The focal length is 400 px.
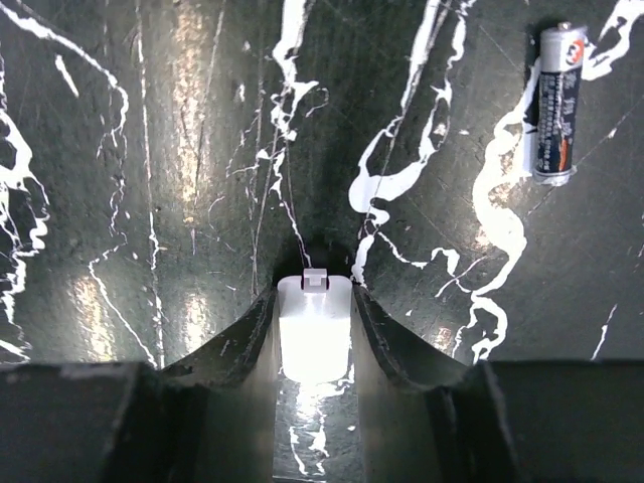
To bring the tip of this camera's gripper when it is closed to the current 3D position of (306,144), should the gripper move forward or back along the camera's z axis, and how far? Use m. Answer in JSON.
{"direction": "back", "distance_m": 0.026}

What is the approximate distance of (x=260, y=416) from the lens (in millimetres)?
87

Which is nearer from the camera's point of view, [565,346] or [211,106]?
[211,106]

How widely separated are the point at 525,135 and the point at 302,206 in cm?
7.3

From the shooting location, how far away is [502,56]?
0.108 meters

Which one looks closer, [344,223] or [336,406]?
[344,223]

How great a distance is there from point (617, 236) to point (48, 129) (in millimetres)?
192

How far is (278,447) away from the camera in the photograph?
20.7 centimetres

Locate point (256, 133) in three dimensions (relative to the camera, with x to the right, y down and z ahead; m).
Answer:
(-0.022, -0.035, 0.122)

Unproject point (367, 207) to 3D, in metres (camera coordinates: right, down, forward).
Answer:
(0.014, -0.013, 0.133)

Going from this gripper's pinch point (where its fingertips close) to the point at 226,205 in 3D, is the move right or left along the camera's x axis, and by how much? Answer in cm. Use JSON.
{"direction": "left", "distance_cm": 3.2}

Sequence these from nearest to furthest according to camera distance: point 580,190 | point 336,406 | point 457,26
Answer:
point 457,26, point 580,190, point 336,406

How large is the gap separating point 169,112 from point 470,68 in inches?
3.51

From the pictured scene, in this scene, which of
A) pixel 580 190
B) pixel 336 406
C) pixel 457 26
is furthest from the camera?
pixel 336 406

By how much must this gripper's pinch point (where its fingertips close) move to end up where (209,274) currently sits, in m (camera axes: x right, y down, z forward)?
(-0.042, -0.009, 0.001)

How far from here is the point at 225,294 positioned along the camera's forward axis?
0.508 feet

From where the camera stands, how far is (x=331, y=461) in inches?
8.32

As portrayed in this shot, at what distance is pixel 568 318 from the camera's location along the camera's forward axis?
154mm

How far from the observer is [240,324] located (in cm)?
10.4

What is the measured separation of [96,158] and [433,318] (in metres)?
0.134

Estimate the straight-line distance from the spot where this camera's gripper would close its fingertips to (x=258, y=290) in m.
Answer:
0.025

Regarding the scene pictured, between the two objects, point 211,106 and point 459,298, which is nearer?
point 211,106

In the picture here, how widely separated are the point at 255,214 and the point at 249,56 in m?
0.050

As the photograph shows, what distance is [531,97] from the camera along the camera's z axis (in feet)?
0.370

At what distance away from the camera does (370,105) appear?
11.6cm

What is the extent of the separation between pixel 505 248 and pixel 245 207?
9.2cm

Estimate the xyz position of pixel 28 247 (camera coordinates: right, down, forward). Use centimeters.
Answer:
(-11.2, 0.0, 14.7)
